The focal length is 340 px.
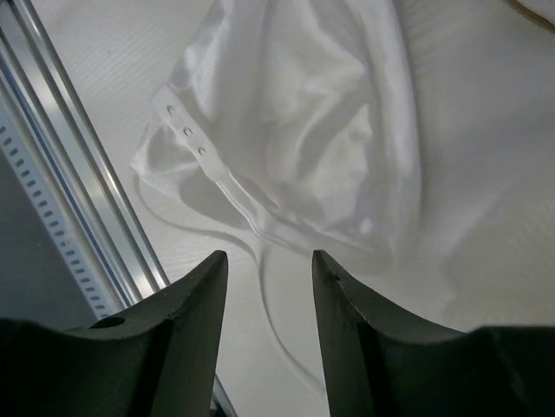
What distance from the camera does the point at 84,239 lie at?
0.331 metres

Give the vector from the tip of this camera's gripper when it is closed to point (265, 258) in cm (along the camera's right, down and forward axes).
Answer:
(-0.5, 1.4, 9.7)

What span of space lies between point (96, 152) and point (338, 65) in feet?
0.700

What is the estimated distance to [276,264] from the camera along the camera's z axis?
244 millimetres

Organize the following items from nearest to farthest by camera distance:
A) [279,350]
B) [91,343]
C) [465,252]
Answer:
[91,343] → [465,252] → [279,350]

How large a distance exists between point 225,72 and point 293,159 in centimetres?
5.8

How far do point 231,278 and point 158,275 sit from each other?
82 mm

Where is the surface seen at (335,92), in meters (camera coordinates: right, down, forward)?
(0.031, -0.063, 0.179)

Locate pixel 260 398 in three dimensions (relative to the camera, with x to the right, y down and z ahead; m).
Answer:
(-0.015, 0.170, 0.308)

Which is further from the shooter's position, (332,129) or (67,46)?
(67,46)

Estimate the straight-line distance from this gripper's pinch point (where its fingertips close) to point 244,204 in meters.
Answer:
0.047

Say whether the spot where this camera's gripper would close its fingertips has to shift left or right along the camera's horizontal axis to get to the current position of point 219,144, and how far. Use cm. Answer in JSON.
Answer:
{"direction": "left", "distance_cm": 2.6}

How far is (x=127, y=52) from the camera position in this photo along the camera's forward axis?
0.764 feet

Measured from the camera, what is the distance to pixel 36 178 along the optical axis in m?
0.324

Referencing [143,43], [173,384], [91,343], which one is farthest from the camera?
[143,43]

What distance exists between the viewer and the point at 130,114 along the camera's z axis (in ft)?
0.825

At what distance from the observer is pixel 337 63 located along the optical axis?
6.75 inches

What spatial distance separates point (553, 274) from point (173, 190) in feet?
0.659

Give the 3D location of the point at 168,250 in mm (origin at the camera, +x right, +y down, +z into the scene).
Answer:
(-92, 33, 288)

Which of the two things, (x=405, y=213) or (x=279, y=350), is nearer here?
(x=405, y=213)

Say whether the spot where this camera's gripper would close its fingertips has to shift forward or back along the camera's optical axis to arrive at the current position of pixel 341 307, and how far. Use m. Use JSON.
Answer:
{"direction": "back", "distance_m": 0.062}

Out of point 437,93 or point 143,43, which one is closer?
point 437,93

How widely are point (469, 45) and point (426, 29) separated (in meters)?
0.021

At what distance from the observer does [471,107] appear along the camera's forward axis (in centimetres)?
16.0

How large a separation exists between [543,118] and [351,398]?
151mm

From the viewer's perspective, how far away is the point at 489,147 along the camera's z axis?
162 mm

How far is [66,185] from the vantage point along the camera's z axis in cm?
31.2
